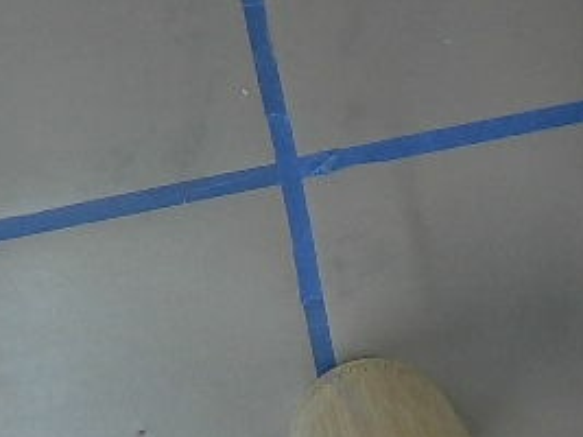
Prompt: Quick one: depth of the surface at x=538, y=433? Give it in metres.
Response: ~0.494 metres.

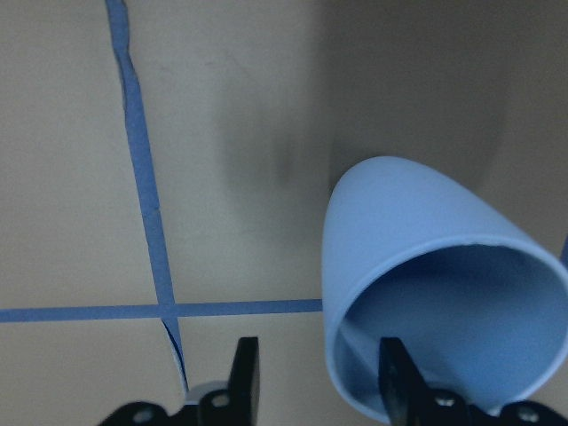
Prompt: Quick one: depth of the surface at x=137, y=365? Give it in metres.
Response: ~0.267 metres.

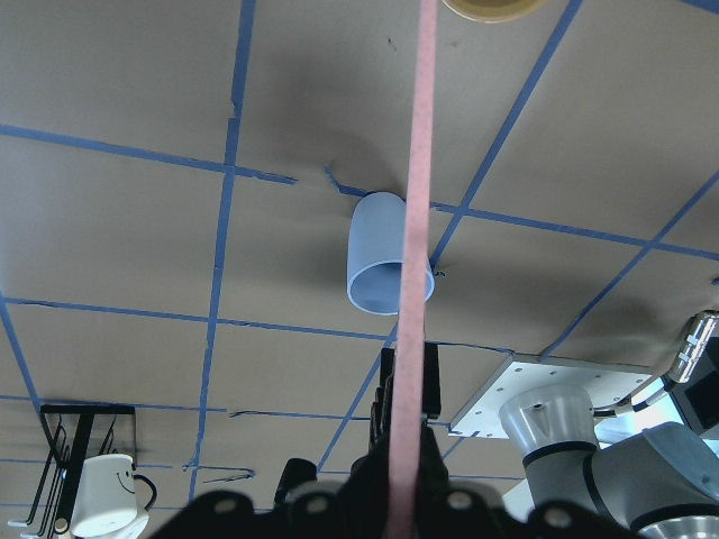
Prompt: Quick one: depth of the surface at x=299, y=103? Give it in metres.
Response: ~0.446 metres.

